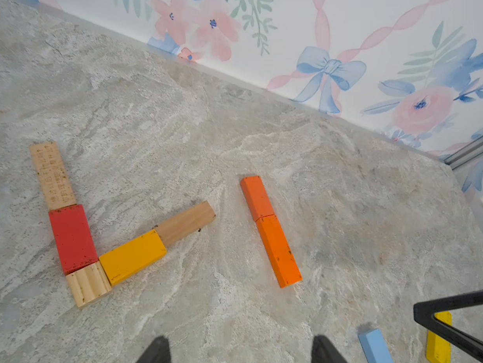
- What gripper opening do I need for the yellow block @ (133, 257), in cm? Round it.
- It's about 3 centimeters across.
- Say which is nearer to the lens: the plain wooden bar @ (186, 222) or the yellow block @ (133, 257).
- I'd say the yellow block.
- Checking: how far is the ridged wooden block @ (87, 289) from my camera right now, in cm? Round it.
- The ridged wooden block @ (87, 289) sits about 24 centimeters away.
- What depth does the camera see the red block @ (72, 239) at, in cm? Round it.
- Somewhere near 25 centimeters.
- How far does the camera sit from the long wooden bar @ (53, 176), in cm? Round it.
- Depth: 27 centimeters.
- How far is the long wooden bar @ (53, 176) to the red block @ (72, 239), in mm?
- My estimate is 68 millimeters.
